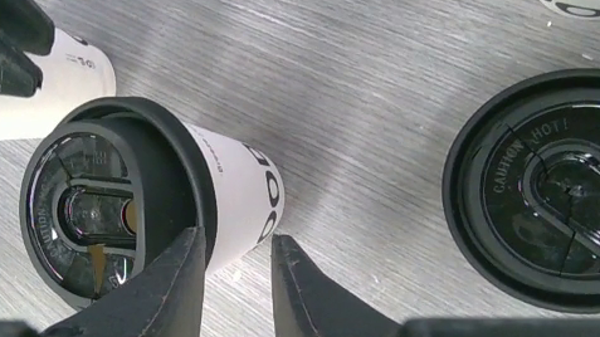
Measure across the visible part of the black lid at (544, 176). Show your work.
True size ~ 8.4 cm
Opposite edges: (544, 76), (544, 306)
Size in the image = 306 - 76 = 230 px
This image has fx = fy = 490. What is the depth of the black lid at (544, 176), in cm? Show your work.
Distance from the camera = focal length * true size / size in the image = 490 * 8.4 / 230 = 17.9 cm
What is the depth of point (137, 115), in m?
0.18
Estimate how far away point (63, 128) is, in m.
0.18
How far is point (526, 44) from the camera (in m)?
0.22
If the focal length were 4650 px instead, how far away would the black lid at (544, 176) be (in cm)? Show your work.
Distance from the camera = focal length * true size / size in the image = 4650 * 8.4 / 230 = 169.8 cm
